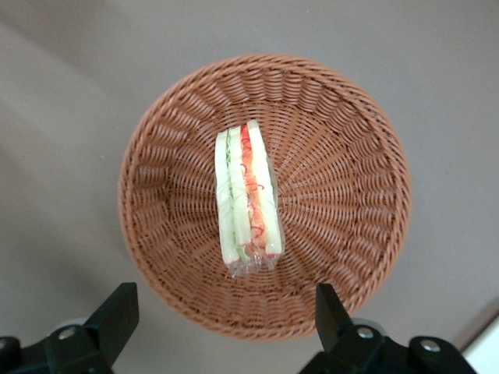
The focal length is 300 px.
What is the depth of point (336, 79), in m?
0.284
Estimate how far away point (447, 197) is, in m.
0.351
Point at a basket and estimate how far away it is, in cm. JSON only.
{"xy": [342, 156], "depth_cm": 33.4}
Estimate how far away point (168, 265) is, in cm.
32.8
